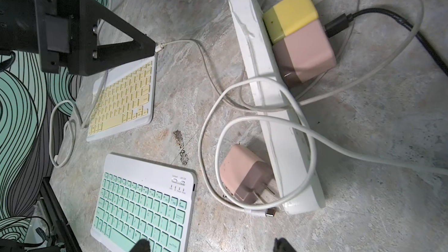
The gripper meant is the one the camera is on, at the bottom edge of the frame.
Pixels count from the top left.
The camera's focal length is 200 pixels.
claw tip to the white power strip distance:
3.9 in
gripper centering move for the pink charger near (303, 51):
right: 3.4 in; up: 2.6 in
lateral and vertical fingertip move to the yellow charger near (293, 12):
right: 3.2 in; up: 3.8 in
